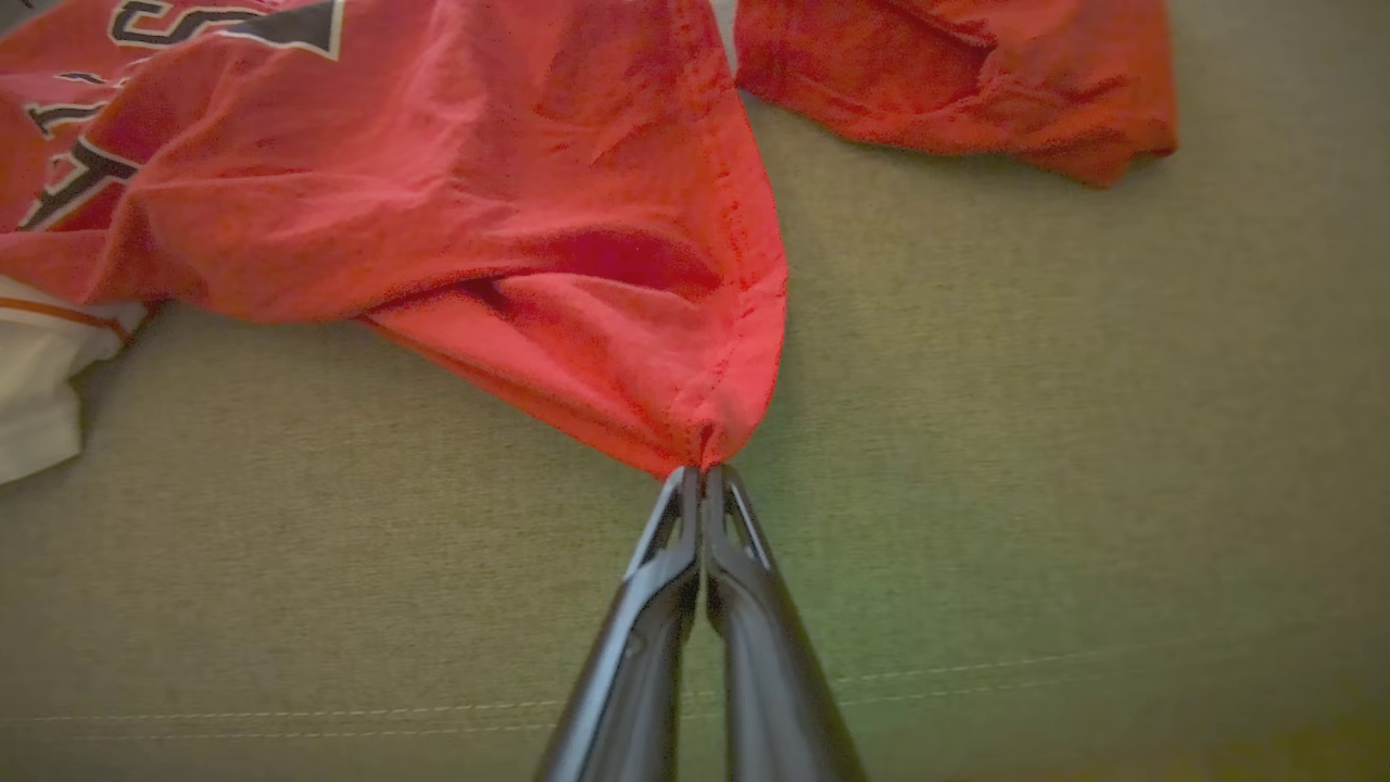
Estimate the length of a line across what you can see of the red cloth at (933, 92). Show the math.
Actual span ≈ 13.4 cm
Edges: (753, 92), (1173, 92)
Apparent span = 1173 - 753 = 420 px
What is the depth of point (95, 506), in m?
0.17
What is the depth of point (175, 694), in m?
0.16
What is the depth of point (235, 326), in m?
0.19
